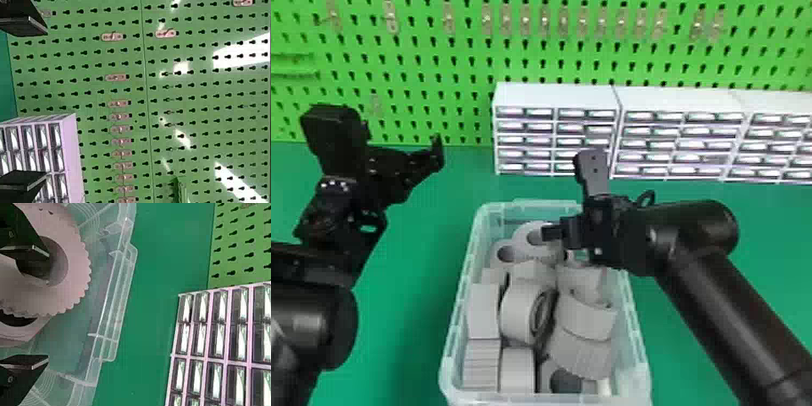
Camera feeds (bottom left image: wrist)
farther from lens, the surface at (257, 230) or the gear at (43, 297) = the surface at (257, 230)
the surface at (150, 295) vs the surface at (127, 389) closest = the surface at (127, 389)
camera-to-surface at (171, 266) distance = 20.4 in
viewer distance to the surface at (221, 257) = 25.5 in
